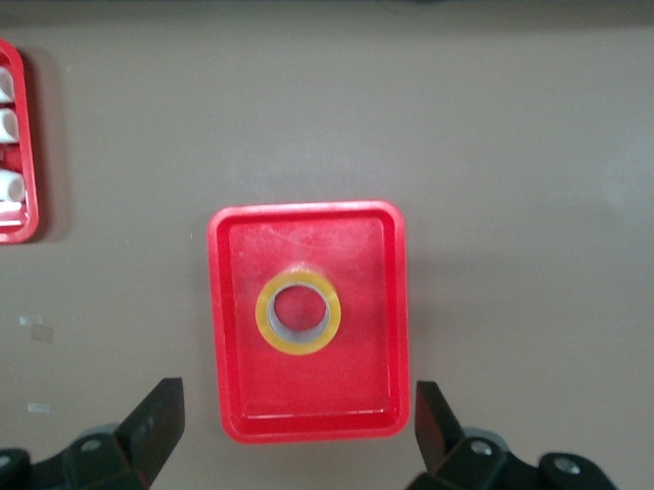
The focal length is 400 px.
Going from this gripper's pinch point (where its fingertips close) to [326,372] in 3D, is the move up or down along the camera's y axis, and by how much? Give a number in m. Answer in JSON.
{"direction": "down", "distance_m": 0.123}

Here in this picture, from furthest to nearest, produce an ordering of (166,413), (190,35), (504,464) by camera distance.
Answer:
(190,35)
(166,413)
(504,464)

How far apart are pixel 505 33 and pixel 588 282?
373mm

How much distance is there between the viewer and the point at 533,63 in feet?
1.788

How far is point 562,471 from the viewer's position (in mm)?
94

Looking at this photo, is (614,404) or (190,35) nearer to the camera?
(190,35)

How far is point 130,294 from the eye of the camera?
0.565 metres

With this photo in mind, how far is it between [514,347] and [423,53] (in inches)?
17.31

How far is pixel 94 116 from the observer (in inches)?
21.44

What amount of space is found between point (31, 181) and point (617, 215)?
2.672 feet

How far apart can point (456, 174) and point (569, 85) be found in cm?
20.0

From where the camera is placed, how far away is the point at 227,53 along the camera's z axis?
0.540 meters

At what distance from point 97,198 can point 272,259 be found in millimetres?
261

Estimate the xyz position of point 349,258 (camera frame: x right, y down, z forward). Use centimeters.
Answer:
(2.9, 1.7, 56.2)

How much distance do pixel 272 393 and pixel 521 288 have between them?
1.290ft

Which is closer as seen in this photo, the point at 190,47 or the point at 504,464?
the point at 504,464

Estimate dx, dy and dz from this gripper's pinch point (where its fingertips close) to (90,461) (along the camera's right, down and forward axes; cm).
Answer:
(-5.0, -0.5, -6.4)

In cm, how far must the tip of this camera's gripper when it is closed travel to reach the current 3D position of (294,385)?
43.9

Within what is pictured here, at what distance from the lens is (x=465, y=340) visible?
575mm

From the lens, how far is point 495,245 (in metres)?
0.564

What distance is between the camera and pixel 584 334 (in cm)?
57.5

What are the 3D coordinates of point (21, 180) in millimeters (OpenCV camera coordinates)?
(-415, -90, 528)

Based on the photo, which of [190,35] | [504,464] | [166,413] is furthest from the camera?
[190,35]

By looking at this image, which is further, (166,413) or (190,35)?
(190,35)

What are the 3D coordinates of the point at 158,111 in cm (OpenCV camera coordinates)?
(-23.7, -18.7, 54.5)

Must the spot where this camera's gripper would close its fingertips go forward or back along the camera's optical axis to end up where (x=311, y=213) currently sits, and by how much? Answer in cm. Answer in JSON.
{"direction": "forward", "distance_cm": 37.1}

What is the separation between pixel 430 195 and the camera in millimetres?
558
